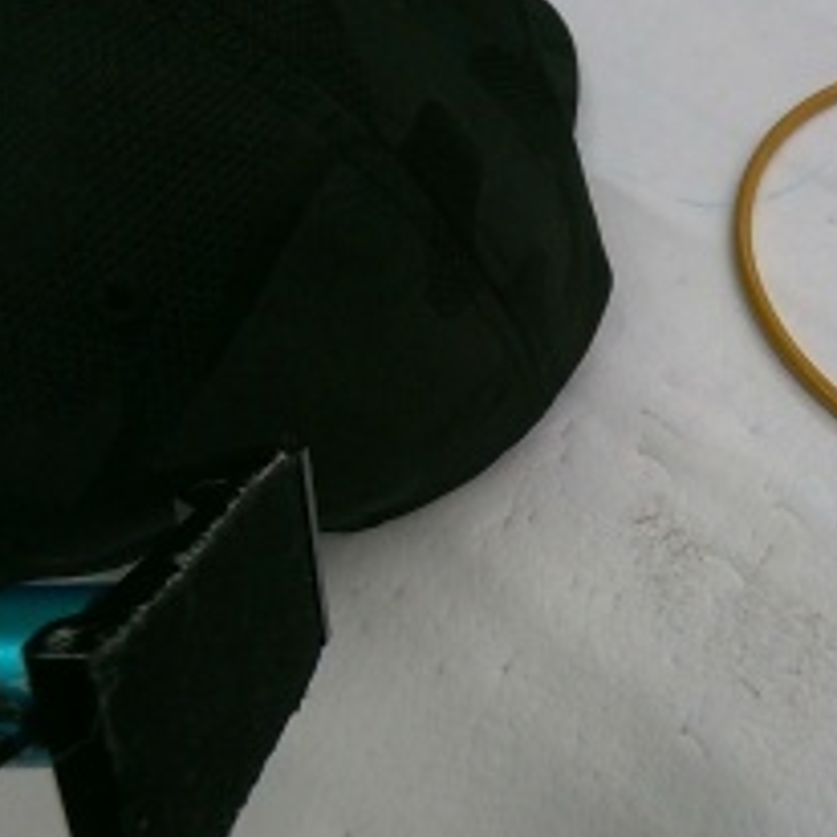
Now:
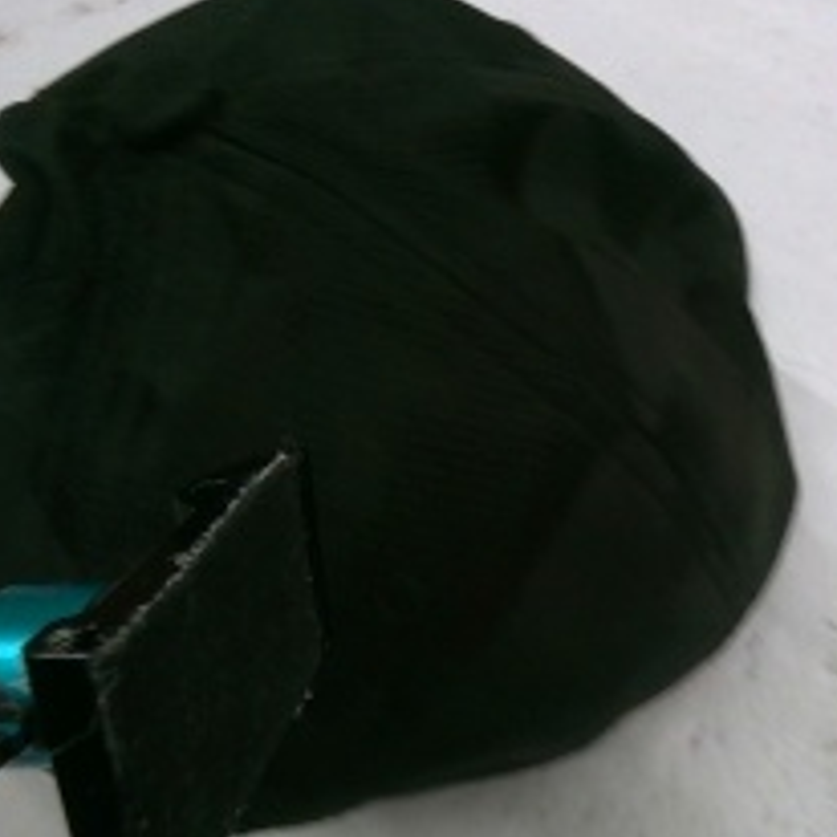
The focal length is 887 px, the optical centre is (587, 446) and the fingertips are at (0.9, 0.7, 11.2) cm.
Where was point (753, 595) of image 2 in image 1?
[562, 386]
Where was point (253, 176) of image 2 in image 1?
out of view
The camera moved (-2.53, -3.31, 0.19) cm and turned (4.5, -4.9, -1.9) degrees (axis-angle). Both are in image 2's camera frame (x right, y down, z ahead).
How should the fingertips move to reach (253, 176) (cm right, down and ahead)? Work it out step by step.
In image 1: out of view, so can't triangulate
Depth by eye ≈ 12.2 cm
Right of the camera = (x - centre x) * depth / focal length = (253 - 587) * 12.2 / 887 = -4.6 cm
Down from the camera = (y - centre y) * depth / focal length = (176 - 446) * 12.2 / 887 = -3.7 cm
Offset = (right, down, depth) - fingertips = (-4.6, -3.7, 12.2) - (0.9, 0.7, 11.2) = (-5.5, -4.4, 1.0) cm
Between the fingers? no
